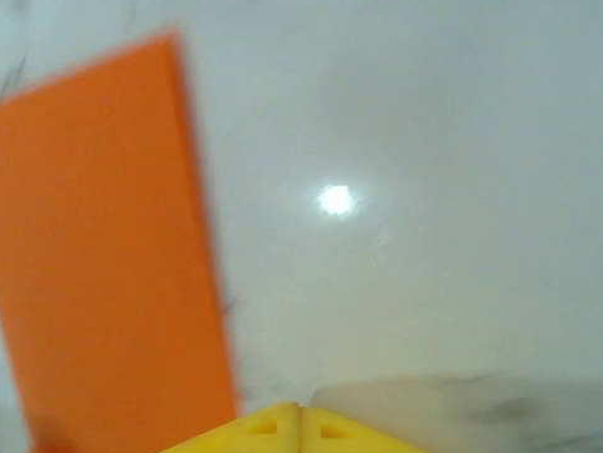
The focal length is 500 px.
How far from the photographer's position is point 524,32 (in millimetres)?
63

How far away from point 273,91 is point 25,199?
94 mm

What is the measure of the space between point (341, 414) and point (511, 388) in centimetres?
3.1

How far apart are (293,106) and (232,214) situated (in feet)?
0.08

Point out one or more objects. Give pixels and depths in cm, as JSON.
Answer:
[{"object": "paper", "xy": [96, 287], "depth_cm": 12.8}]

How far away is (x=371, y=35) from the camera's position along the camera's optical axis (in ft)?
0.25

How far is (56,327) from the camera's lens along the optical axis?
14.4cm

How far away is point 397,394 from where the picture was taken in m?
0.08

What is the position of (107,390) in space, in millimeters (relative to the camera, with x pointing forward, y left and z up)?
(132, 53, -45)

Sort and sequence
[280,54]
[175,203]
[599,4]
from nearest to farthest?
[599,4], [280,54], [175,203]

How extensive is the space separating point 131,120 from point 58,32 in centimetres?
3.5

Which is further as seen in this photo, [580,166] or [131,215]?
[131,215]

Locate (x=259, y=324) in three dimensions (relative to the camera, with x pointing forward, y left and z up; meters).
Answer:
(0.097, 0.008, -0.019)

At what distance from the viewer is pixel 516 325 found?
0.07 metres

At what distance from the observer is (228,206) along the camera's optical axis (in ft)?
0.32

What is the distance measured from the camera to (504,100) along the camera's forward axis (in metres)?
0.07

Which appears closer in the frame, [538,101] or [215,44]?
[538,101]

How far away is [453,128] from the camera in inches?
2.76
